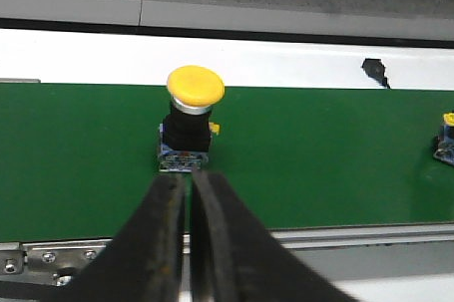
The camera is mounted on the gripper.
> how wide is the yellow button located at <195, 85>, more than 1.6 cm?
Yes
